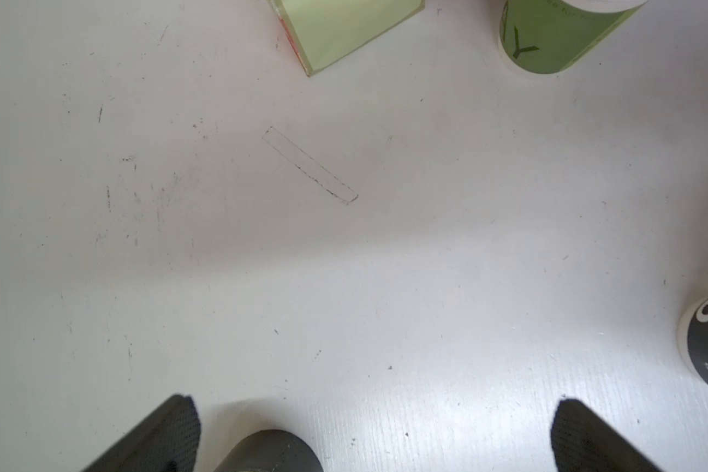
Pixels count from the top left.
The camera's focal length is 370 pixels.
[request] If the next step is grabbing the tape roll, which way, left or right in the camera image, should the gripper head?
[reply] left
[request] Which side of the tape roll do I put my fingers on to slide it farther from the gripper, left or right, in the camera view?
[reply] right
